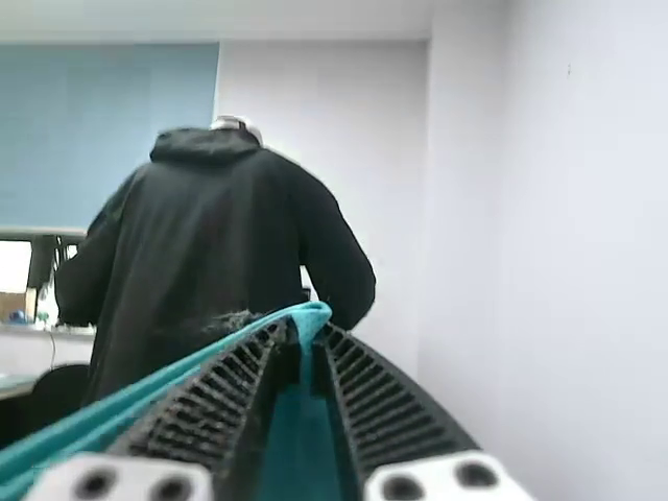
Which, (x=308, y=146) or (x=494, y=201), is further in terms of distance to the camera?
(x=308, y=146)

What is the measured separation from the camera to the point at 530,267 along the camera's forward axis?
1163 millimetres

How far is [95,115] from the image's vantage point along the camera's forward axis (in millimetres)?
1926

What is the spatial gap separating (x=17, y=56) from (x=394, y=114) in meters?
1.62

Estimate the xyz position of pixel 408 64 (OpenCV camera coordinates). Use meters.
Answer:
(0.296, -0.658, 1.748)

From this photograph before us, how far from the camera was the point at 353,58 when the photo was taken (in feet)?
5.86

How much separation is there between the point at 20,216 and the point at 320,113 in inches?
50.95

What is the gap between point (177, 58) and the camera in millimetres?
1891

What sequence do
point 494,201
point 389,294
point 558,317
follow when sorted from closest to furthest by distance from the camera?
1. point 558,317
2. point 494,201
3. point 389,294

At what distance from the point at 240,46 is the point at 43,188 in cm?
98.4

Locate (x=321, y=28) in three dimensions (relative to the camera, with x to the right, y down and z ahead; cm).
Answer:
(-2.2, -77.9, 173.0)

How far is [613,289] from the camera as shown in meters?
0.84

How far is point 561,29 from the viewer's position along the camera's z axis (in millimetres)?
1079

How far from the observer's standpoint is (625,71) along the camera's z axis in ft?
2.75

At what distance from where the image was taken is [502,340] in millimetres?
1308

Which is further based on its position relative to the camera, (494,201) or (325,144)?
(325,144)

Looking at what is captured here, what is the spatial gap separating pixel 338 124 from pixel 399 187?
1.083ft

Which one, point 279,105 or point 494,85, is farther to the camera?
point 279,105

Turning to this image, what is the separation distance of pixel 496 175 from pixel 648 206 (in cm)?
67.8

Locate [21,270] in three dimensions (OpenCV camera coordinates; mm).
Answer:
(-1202, 109, 1867)

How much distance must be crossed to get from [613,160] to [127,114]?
5.630ft

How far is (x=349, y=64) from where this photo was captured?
5.862ft

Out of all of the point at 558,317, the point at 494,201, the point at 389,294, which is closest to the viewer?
the point at 558,317
